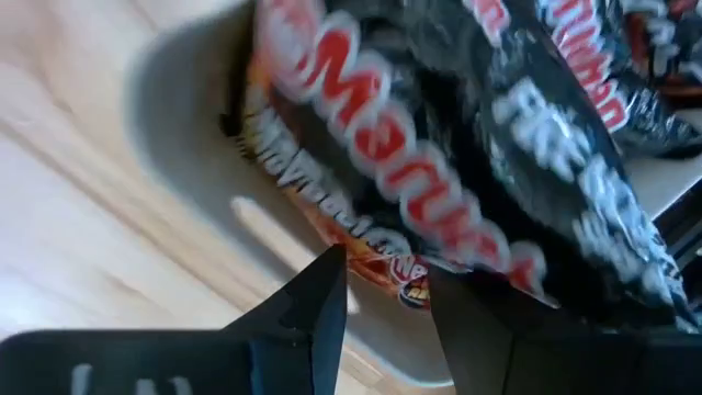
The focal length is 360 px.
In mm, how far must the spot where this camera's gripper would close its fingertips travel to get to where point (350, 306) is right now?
103

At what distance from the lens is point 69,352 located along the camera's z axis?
3.6cm

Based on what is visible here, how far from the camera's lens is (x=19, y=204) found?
0.501ft

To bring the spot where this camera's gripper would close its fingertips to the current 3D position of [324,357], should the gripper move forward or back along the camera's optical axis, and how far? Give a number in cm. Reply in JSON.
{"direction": "back", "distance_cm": 3.7}

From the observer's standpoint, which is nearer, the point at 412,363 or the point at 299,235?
the point at 299,235

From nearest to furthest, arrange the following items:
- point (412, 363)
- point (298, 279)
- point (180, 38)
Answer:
point (298, 279)
point (180, 38)
point (412, 363)

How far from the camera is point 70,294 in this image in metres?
0.168

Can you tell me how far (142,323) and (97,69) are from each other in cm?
12.2

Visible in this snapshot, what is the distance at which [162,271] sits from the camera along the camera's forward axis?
175mm

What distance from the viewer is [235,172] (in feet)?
0.553

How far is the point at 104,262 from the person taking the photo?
168mm

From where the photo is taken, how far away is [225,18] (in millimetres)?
149

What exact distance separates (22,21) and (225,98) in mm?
77

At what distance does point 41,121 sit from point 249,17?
97 millimetres

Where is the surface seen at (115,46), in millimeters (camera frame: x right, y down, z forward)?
(-98, -63, 144)

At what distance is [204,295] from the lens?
183 millimetres

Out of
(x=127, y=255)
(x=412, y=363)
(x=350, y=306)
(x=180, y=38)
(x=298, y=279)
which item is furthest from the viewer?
(x=412, y=363)

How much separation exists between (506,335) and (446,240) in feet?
0.076

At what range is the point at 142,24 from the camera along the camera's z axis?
14.4 centimetres

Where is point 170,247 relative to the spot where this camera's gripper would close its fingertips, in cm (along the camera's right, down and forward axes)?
(-10.0, 0.5, 6.3)

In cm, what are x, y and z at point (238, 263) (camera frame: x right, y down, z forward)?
(-6.0, 3.3, 18.2)

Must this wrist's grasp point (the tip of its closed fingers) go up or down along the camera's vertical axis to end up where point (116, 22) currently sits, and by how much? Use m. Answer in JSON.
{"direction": "up", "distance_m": 0.090}

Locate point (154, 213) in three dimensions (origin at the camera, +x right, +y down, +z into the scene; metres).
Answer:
(-0.094, 0.006, 0.166)

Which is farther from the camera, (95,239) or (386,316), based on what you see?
(386,316)

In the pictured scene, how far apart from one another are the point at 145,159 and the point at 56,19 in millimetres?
61

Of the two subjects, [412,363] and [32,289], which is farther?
[412,363]
